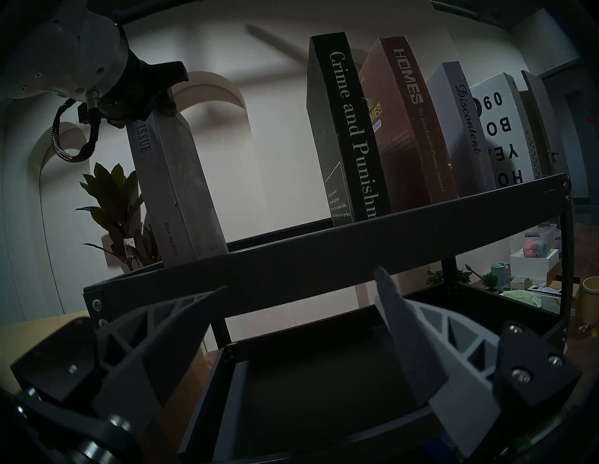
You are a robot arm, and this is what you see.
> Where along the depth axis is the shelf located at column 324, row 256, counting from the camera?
About 21.2 cm from the camera.
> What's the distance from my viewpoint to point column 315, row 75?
25.7 cm.
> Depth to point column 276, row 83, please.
About 162.9 cm from the camera.
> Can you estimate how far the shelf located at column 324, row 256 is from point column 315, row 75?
Approximately 21.8 cm.
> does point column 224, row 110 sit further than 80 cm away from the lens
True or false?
true
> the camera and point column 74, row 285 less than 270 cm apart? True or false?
true
